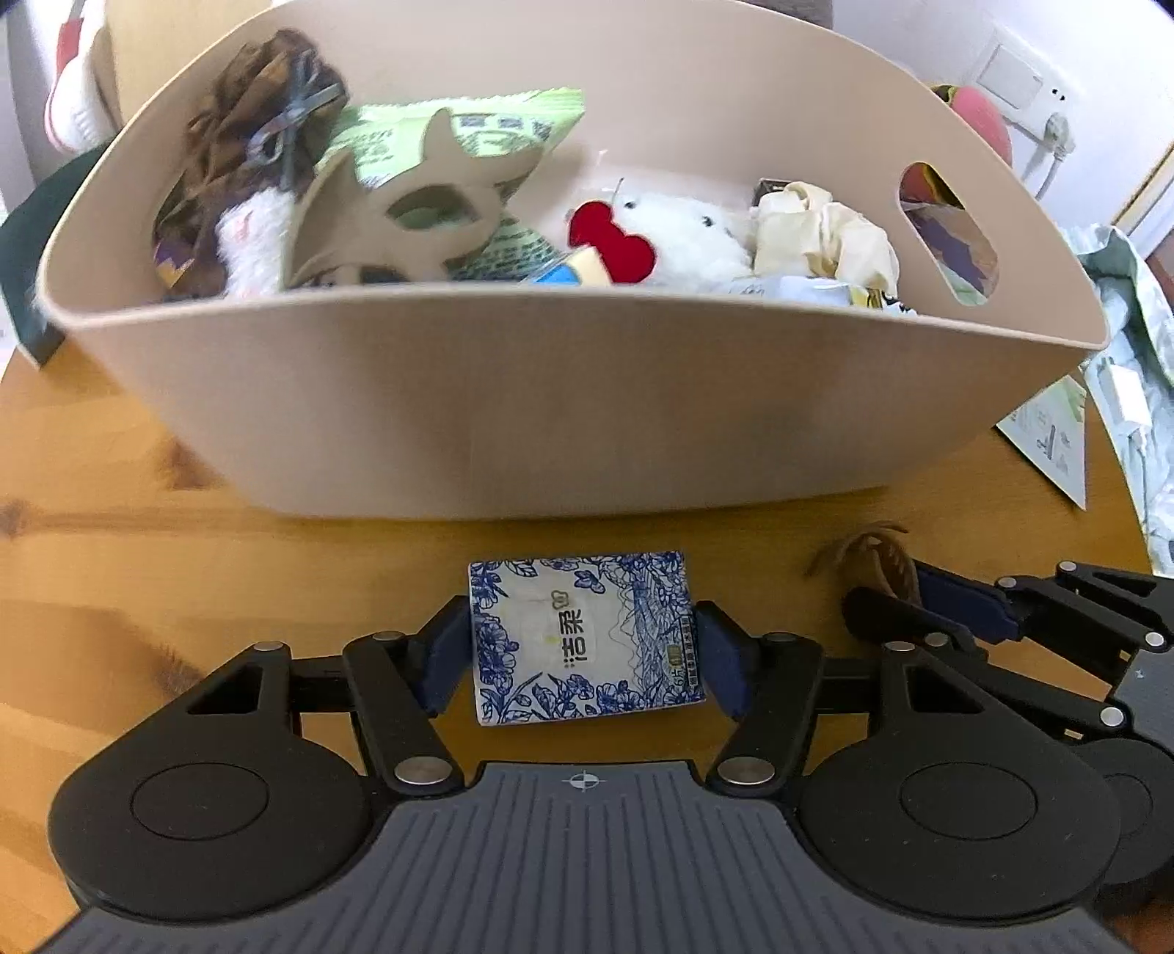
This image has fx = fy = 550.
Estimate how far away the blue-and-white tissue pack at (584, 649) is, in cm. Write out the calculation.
True size ≈ 4.1 cm
Edges: (578, 556), (590, 718)
Apparent size = √((590 - 578)² + (718 - 556)²) = 162 px
Depth = focal length · true size / apparent size = 550 · 4.1 / 162 = 13.9 cm
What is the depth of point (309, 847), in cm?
4.4
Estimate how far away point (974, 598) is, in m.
0.14
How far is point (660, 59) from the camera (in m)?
0.19
